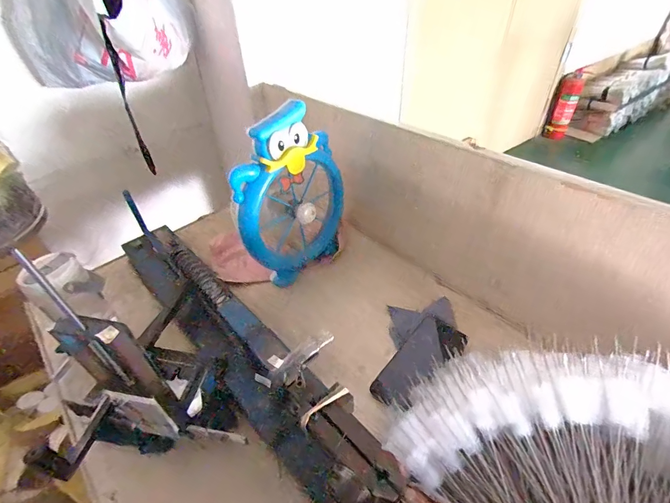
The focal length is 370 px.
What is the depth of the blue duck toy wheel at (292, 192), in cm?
66.1
